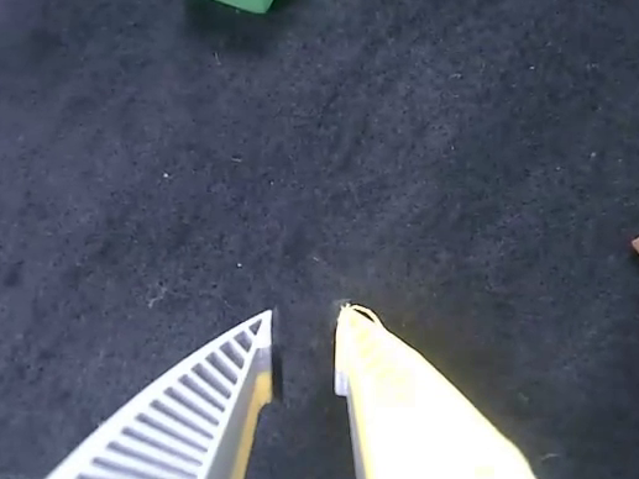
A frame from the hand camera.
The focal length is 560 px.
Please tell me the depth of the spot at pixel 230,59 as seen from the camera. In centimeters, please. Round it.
16 centimeters
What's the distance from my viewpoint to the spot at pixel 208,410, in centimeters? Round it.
10 centimeters
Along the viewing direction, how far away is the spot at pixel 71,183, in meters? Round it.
0.15 meters
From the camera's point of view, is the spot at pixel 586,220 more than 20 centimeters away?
no
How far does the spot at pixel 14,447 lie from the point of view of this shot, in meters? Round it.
0.14 meters
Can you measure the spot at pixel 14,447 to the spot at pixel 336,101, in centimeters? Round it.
12 centimeters
